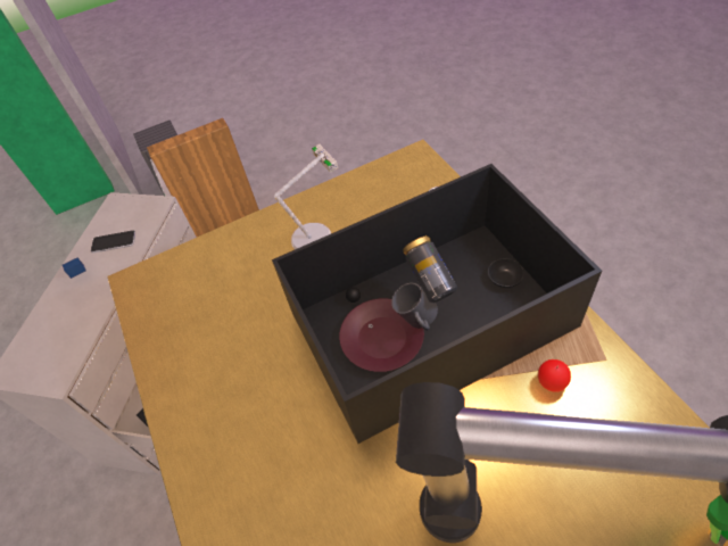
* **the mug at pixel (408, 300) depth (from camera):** 1.34 m
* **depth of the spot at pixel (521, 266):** 1.40 m
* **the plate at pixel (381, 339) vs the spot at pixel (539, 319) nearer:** The spot at pixel (539, 319)
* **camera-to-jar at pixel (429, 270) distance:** 1.25 m
